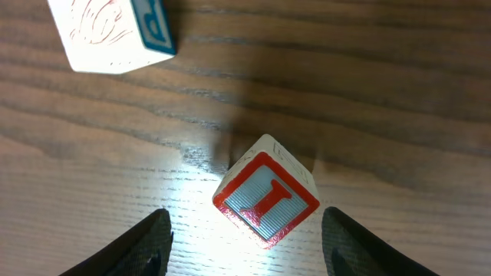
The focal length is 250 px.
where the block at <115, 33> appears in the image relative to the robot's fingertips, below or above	above
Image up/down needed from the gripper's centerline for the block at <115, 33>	up
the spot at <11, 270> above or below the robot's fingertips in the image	below
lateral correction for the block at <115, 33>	left
